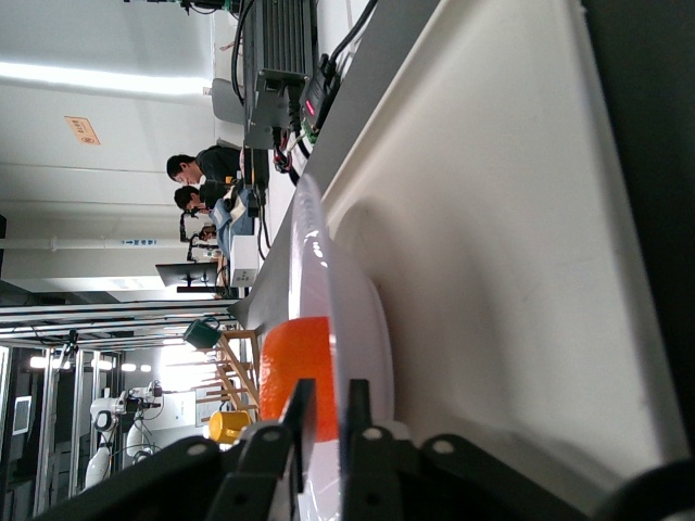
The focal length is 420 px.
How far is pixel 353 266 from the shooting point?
197 mm

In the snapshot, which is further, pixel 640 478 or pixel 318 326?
pixel 318 326

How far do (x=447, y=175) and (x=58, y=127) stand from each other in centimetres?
410.5

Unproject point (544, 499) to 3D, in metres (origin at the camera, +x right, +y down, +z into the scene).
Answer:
(0.042, 0.051, 0.090)

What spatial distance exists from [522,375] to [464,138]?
0.276 ft

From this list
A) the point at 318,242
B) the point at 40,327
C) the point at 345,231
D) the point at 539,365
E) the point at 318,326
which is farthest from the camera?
the point at 40,327

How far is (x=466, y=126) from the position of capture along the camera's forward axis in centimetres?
15.2

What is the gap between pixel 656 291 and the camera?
0.289 feet

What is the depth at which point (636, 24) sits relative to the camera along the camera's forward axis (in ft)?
0.302

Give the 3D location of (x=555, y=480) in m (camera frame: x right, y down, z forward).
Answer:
(0.055, 0.058, 0.111)

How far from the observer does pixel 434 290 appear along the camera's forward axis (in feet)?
0.570

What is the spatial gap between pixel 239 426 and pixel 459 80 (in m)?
0.892

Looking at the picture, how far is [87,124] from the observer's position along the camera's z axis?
3319 mm

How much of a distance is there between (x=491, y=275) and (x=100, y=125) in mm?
3980

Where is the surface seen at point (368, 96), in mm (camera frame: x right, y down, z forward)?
(11, -103, 260)

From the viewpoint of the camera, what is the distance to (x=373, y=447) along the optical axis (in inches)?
4.39

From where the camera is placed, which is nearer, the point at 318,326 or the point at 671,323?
the point at 671,323

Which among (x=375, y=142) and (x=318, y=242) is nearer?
(x=318, y=242)

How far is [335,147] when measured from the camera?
340 millimetres

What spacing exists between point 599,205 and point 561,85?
3.5cm

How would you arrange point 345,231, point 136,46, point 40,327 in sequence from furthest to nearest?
point 136,46
point 40,327
point 345,231

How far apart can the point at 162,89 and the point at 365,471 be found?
3543 millimetres

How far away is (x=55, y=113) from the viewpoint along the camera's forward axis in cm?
317.4
